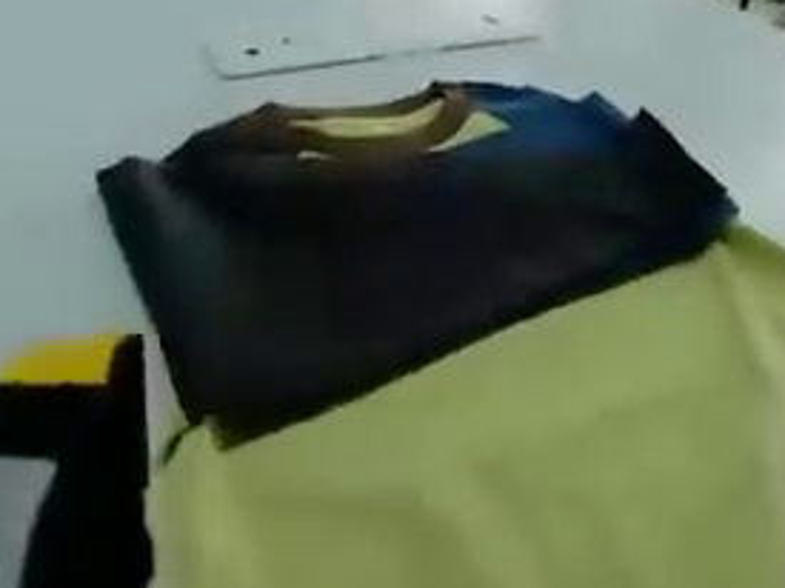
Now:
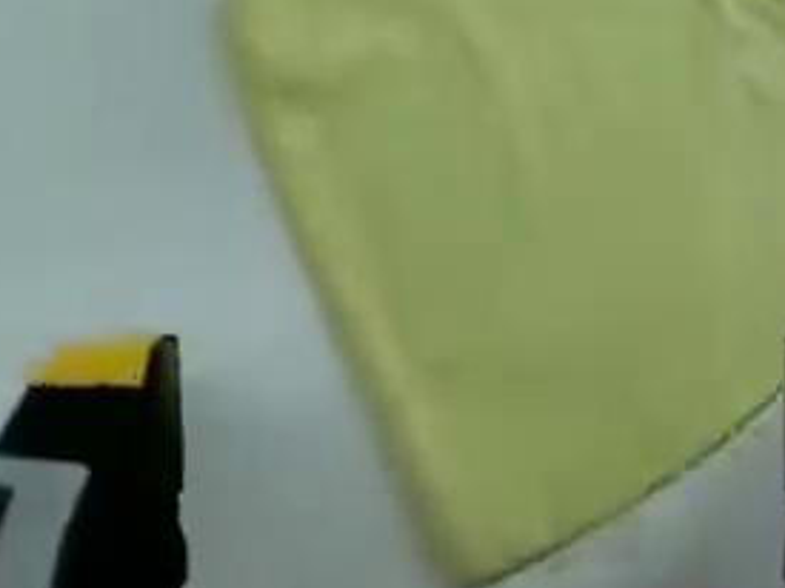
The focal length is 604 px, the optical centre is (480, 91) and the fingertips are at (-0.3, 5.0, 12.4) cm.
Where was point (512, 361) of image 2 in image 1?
out of view
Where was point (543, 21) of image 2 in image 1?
[553, 488]
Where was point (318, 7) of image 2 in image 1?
[278, 531]
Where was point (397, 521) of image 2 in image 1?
out of view
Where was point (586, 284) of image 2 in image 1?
out of view
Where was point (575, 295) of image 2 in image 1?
out of view
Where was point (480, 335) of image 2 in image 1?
out of view
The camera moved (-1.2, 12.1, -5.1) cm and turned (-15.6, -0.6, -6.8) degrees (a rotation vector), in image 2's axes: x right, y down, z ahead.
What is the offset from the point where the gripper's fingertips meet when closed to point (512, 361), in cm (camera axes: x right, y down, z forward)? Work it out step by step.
In image 1: out of view, so can't triangulate
Depth ≈ 15.2 cm
Right of the camera ≈ 0.9 cm
Down from the camera ≈ 7.3 cm
Offset = (right, down, depth) - fingertips = (0.9, 7.3, 15.2) - (-0.3, 5.0, 12.4) = (1.2, 2.3, 2.8) cm
Would closing now pinch that exact spot? no
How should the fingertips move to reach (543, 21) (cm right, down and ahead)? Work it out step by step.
In image 1: (553, 488)
Lens distortion: too large to triangulate
Depth ≈ 26.4 cm
Right of the camera = (x - centre x) × depth / focal length = (543 - 480) × 26.4 / 604 = 2.8 cm
Down from the camera = (y - centre y) × depth / focal length = (21 - 91) × 26.4 / 604 = -3.1 cm
Offset = (right, down, depth) - fingertips = (2.8, -3.1, 26.4) - (-0.3, 5.0, 12.4) = (3.1, -8.1, 14.0) cm
Would closing now pinch that exact spot? no
